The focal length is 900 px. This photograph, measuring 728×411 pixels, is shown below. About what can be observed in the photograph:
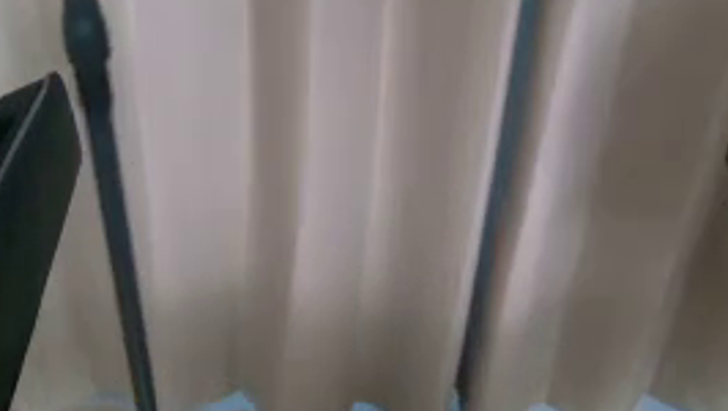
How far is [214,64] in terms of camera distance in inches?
36.68

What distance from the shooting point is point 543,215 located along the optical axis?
103.3 cm

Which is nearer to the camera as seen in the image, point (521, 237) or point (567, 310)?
point (521, 237)

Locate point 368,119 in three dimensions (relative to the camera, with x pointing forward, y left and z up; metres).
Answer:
(0.995, -0.005, 0.097)

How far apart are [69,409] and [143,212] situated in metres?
0.482

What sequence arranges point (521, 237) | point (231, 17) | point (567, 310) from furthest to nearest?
point (567, 310) > point (521, 237) > point (231, 17)

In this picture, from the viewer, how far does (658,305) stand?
1.125m

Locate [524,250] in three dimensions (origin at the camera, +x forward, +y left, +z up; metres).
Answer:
(1.058, -0.188, -0.051)

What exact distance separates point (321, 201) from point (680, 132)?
399mm

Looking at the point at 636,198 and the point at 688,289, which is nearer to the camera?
the point at 636,198

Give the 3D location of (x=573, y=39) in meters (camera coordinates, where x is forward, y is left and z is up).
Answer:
(0.863, -0.203, 0.161)

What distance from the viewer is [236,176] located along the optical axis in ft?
3.441

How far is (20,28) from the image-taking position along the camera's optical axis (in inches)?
36.43

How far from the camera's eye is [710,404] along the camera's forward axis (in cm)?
133.8

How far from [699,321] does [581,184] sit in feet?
1.151

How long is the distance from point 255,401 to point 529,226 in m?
0.538

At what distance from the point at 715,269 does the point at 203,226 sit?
663mm

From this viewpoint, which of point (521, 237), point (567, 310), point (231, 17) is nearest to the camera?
point (231, 17)

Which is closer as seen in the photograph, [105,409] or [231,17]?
[231,17]

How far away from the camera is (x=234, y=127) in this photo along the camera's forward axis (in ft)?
3.275

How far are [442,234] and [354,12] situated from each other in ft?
1.009

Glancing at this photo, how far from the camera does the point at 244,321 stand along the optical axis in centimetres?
122.9

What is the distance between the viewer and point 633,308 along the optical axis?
3.764ft
